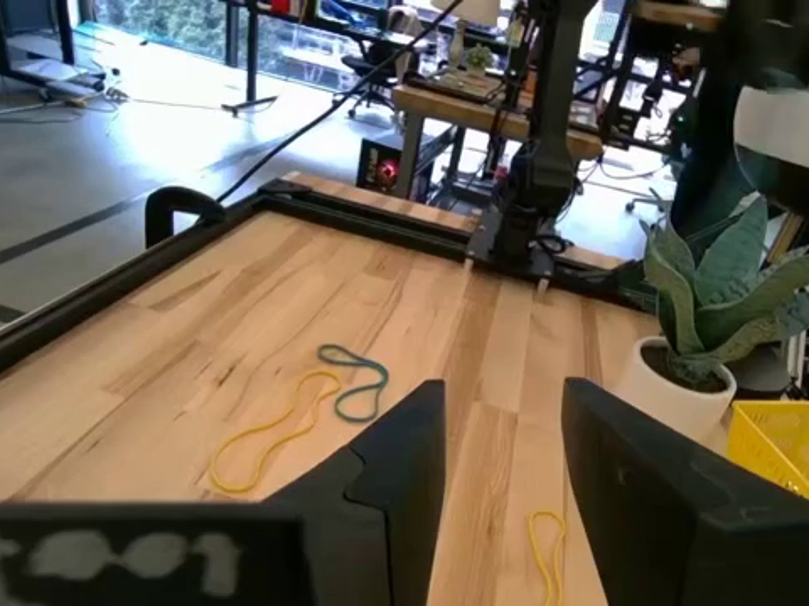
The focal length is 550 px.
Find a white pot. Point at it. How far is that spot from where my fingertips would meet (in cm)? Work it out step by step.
Where the fingertips would meet: pixel (511, 404), depth ≈ 11.0 cm
White pot: pixel (686, 409), depth ≈ 49.0 cm
Ahead = object depth − fingertip depth = 49.0 − 11.0 = 38.0 cm
Right of the fingertips ≈ 19.3 cm
Down from the fingertips ≈ 7.2 cm
Total distance = √(ahead² + right² + down²) = √(38.0² + 19.3² + 7.2²) = 43.2 cm
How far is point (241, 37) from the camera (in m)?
4.651
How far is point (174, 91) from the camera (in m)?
4.149
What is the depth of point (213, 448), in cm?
40.0
